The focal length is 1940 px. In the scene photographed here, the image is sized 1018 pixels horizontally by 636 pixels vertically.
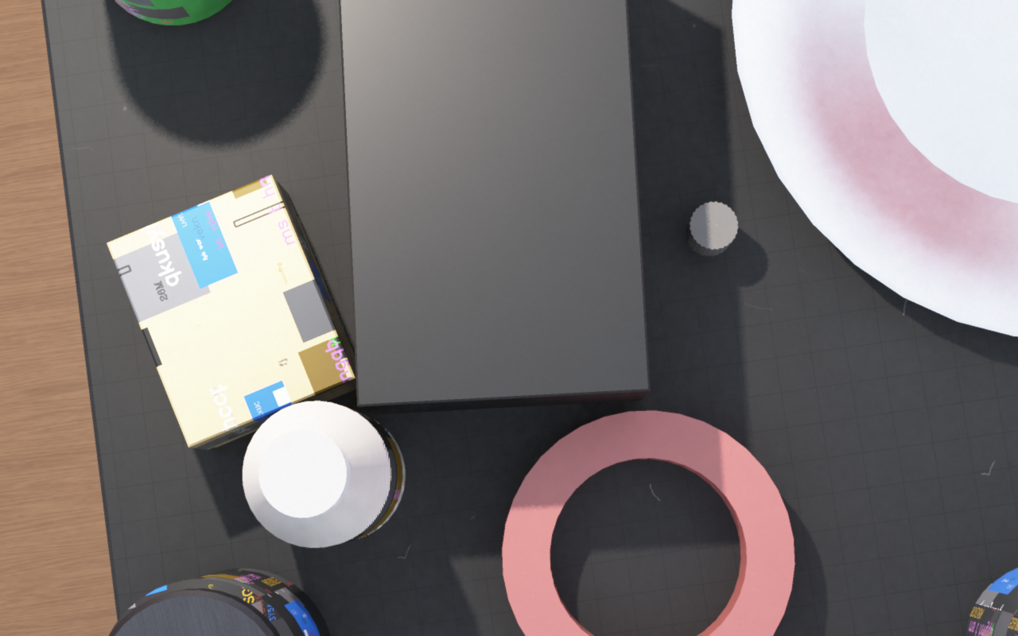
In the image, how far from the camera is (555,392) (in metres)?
0.702

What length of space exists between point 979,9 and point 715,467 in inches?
8.51

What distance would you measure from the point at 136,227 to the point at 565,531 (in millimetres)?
213

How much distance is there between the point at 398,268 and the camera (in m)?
0.707

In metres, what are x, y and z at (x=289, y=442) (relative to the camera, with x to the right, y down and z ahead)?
(-0.075, 0.042, 0.661)

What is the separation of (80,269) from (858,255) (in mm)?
312

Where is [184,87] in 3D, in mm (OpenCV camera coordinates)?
(-132, -94, 792)

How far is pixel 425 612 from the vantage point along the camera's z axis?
0.772m

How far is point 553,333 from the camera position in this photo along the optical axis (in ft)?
2.309

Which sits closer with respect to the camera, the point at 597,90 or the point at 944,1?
the point at 597,90

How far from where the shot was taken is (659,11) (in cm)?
79.1

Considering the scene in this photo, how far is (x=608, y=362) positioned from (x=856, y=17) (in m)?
0.191

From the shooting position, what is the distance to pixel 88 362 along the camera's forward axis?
784 mm

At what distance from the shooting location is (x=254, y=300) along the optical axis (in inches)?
28.94

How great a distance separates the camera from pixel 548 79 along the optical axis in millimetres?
712

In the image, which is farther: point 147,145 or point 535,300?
point 147,145

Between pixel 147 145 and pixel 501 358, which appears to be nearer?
pixel 501 358

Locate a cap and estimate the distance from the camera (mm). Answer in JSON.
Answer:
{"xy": [712, 229], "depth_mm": 759}
